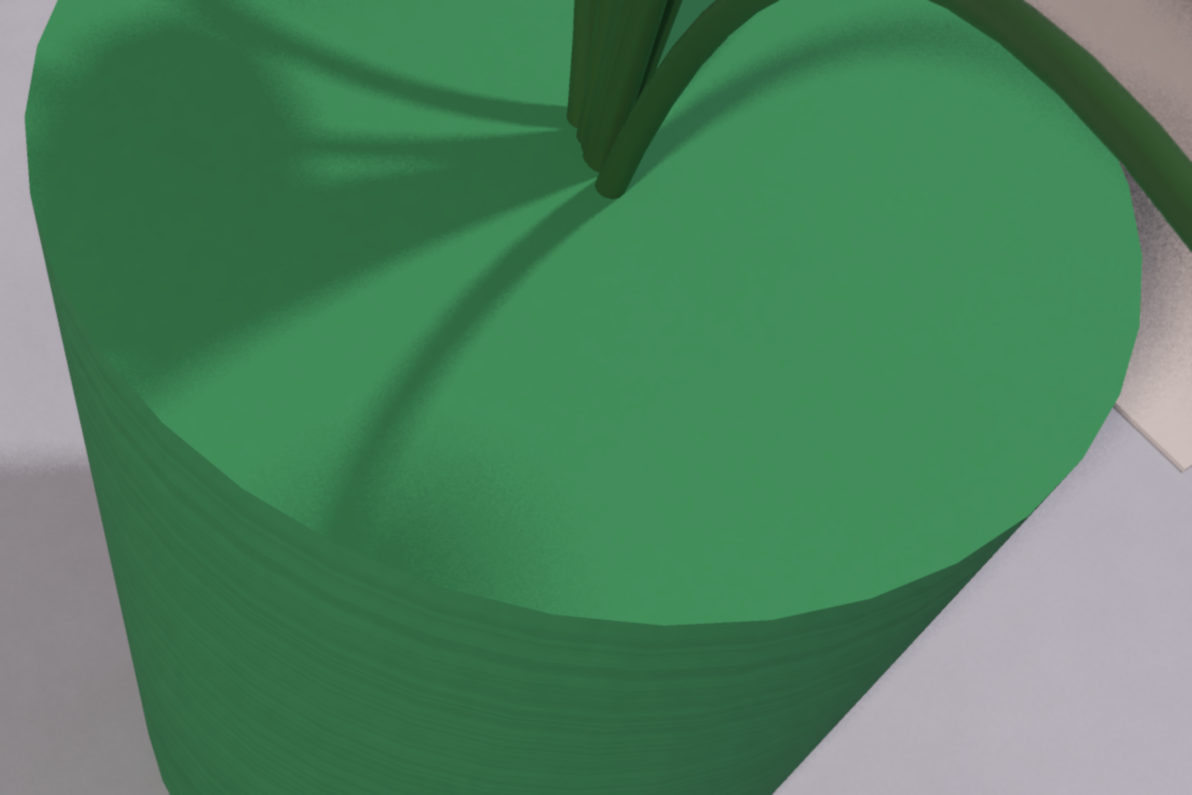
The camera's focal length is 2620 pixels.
Query: Give the depth of the spot at (792, 751) relative to the camera. Use a full sentence.
Result: From where the picture was taken, the spot at (792, 751) is about 13.8 inches away.
Query: From the camera, how far is the spot at (1121, 410)? Use a full sentence.
Result: The z-distance from the camera to the spot at (1121, 410) is 19.6 inches.
Query: From the camera, how far is the spot at (325, 55)? Use a full sentence.
Result: The distance from the camera to the spot at (325, 55) comes out to 13.2 inches.
Query: Tell me if the spot at (422, 356) is nearer to the camera than 21 inches. Return a boolean.
Result: true
Query: In this picture, how far from the camera is the spot at (967, 219)? Use a full sentence.
Result: The spot at (967, 219) has a depth from the camera of 13.3 inches.
Query: Estimate the distance from the camera to the spot at (555, 111). Use a full sentence.
Result: The distance from the camera to the spot at (555, 111) comes out to 13.2 inches.
Query: If I'm looking through this camera, how far away is the spot at (908, 397)? Use a full sentence.
Result: From the lens, the spot at (908, 397) is about 12.5 inches away.
